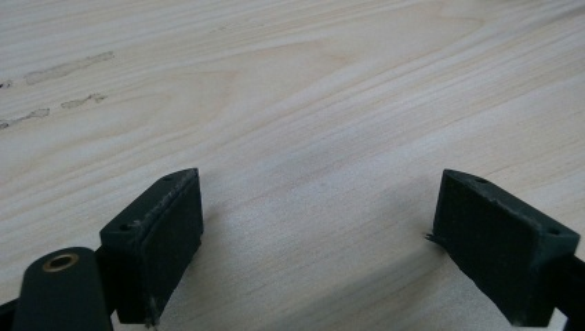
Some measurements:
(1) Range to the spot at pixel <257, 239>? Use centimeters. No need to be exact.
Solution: 11 cm
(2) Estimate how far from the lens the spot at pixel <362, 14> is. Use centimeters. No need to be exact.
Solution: 16 cm
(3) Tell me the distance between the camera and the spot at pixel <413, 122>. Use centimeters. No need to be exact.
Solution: 13 cm
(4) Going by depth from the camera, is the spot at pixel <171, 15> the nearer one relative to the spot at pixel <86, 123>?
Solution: no
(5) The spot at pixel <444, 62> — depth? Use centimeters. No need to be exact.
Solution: 15 cm
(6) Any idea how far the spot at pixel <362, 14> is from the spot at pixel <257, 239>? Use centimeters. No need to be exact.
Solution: 13 cm
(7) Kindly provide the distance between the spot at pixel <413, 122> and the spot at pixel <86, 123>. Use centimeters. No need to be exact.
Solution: 15 cm
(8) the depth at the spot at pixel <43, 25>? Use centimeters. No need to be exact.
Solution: 17 cm
